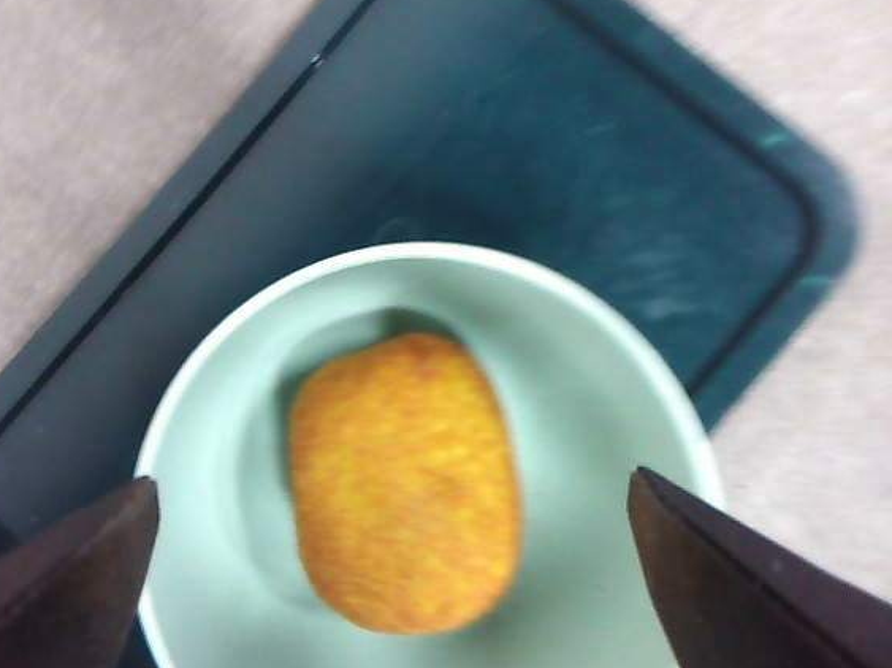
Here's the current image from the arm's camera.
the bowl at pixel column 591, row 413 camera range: 0.17 m
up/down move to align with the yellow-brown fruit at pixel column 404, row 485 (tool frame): Down: 0.02 m
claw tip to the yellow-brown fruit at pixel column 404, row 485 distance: 0.04 m
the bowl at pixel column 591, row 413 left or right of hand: Right
